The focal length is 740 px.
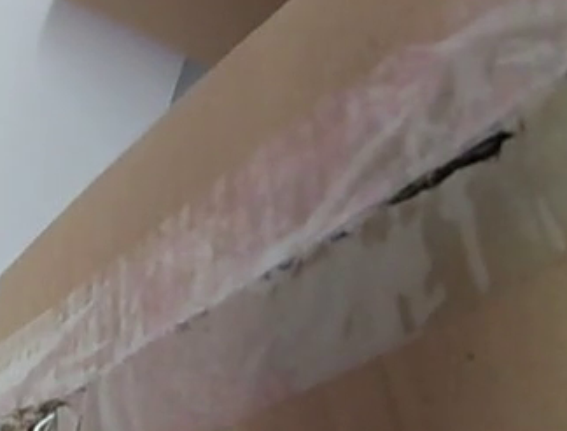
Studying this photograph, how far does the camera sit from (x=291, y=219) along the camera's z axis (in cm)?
13.8

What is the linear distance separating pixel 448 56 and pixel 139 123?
414 mm

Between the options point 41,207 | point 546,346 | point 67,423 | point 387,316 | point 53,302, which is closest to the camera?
point 546,346

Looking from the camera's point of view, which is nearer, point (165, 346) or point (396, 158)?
point (396, 158)

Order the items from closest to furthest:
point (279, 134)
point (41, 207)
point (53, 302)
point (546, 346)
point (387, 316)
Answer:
point (546, 346) < point (387, 316) < point (279, 134) < point (53, 302) < point (41, 207)

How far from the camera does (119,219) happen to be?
0.622 ft

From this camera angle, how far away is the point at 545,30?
11.0cm

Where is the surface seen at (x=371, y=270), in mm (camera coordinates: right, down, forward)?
(15, 9, 126)

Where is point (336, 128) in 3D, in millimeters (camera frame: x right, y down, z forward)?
(10, -16, 139)

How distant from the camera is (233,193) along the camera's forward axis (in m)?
0.155

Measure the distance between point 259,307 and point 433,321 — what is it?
0.119 ft

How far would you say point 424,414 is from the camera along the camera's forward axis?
113 millimetres

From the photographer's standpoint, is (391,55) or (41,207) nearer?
(391,55)

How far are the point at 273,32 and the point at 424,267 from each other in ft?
0.245

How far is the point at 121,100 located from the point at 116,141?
28mm

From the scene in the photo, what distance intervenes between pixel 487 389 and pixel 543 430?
11 mm

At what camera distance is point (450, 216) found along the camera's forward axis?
0.381 ft

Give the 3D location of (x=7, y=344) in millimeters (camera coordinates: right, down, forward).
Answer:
(-89, 41, 222)

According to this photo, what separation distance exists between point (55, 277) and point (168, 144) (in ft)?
0.193

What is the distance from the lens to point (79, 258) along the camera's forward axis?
0.660ft

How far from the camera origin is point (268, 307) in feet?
0.448

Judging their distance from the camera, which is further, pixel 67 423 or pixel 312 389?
pixel 67 423

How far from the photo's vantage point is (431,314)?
0.379 feet
